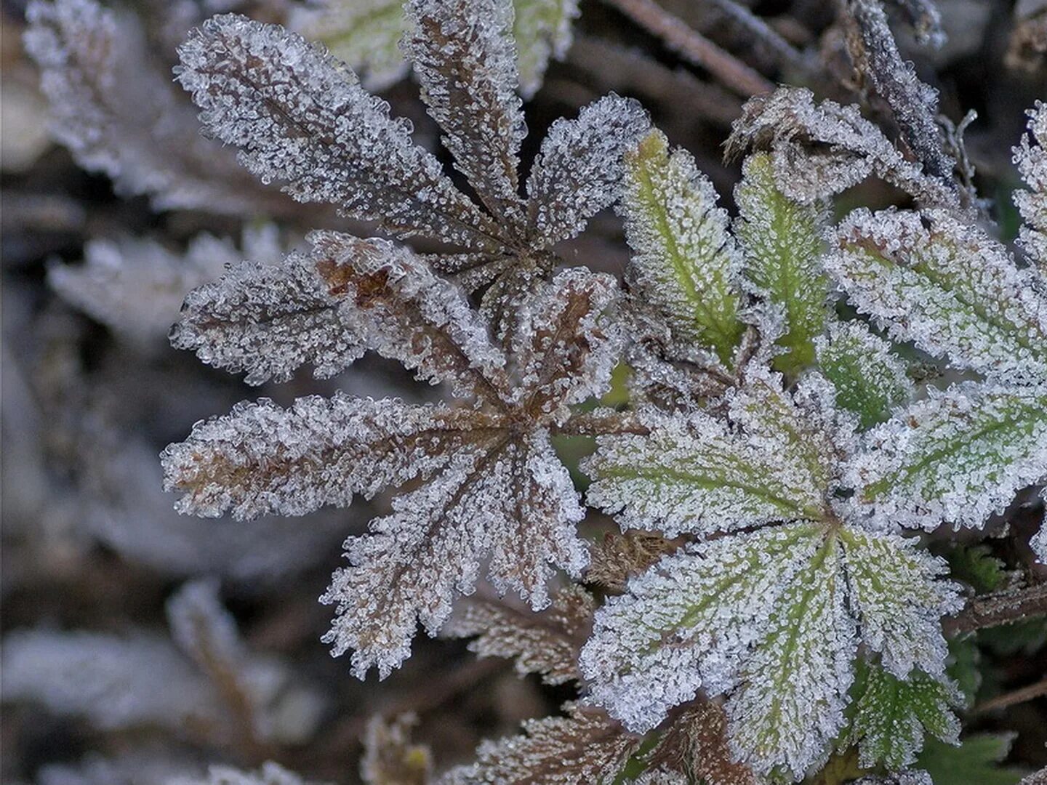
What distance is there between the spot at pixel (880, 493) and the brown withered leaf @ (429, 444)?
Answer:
~4.4 cm
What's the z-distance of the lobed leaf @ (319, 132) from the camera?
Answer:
The camera is 14.7 cm from the lobed leaf @ (319, 132).
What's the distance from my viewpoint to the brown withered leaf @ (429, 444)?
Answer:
The brown withered leaf @ (429, 444) sits about 14.8 cm away.
